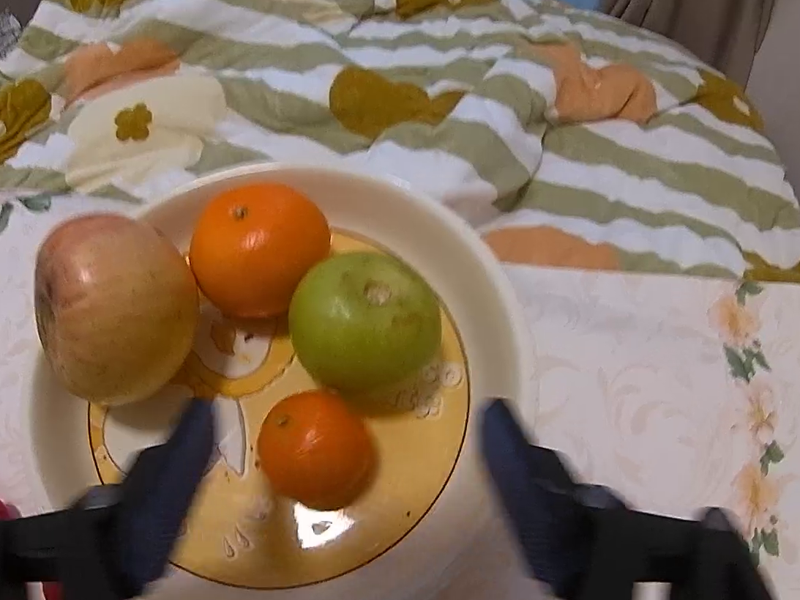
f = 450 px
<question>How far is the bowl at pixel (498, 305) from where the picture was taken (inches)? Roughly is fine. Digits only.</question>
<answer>6</answer>
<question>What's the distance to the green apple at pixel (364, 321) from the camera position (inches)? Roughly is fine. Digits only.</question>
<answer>5</answer>
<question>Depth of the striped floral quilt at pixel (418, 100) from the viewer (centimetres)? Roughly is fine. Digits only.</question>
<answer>54</answer>
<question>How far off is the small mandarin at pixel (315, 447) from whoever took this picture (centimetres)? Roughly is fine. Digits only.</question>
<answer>13</answer>
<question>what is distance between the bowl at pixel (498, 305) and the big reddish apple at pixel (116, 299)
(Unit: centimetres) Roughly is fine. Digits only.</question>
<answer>13</answer>
